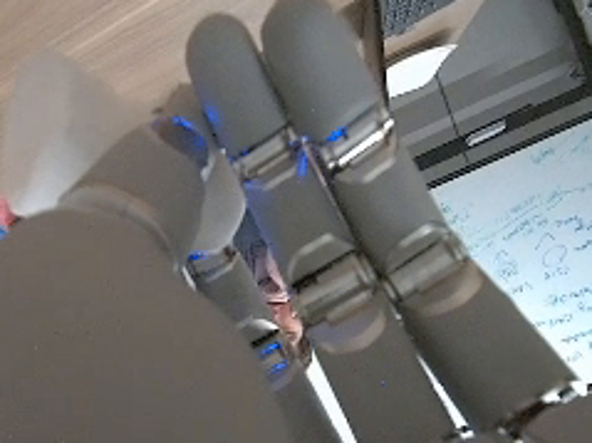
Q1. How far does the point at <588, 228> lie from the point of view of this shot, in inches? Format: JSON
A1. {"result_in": 81.4}

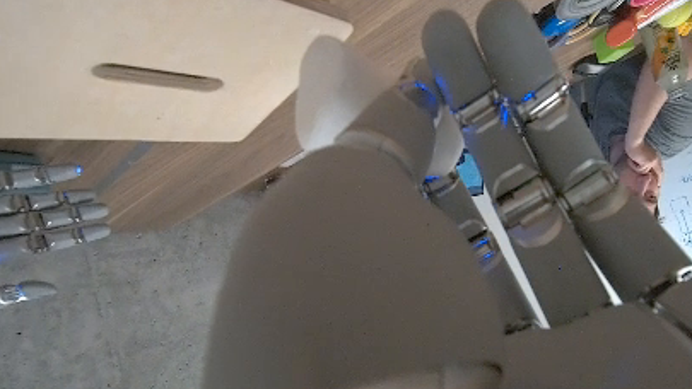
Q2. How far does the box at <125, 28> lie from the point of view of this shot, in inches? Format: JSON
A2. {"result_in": 7.3}

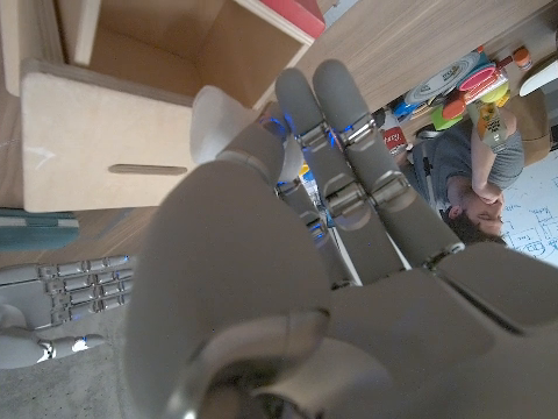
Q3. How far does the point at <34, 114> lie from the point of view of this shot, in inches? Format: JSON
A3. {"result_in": 4.8}

